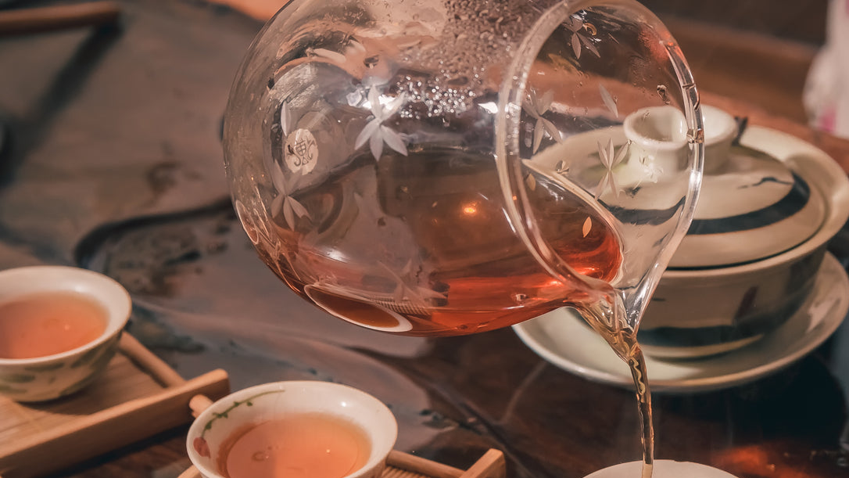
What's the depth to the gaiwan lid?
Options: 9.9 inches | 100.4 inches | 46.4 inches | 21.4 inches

21.4 inches

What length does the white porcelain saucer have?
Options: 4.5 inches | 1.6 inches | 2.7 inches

4.5 inches

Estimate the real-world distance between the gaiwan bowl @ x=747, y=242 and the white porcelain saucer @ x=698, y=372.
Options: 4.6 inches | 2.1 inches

2.1 inches

